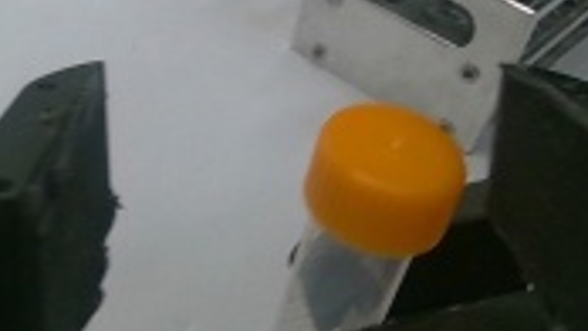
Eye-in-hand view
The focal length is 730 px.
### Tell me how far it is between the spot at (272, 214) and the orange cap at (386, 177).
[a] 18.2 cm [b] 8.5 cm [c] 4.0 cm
a

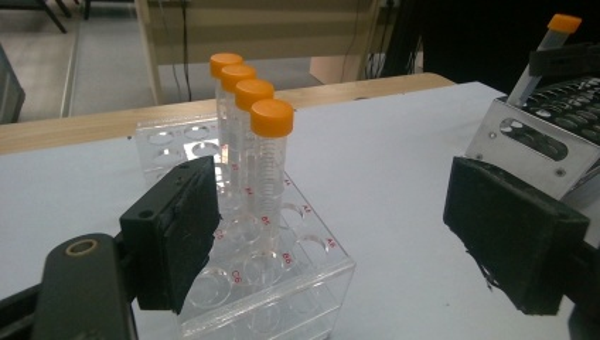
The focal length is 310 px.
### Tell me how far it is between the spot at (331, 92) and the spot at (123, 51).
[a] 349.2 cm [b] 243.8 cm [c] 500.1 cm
b

